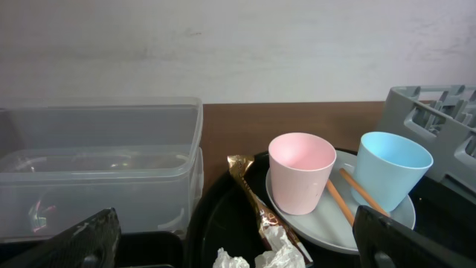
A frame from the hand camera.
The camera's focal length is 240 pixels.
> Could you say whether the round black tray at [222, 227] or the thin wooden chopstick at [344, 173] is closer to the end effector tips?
the round black tray
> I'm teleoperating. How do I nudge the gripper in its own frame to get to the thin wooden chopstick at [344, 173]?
right by 5.7 inches, then down by 4.7 inches, then forward by 7.9 inches
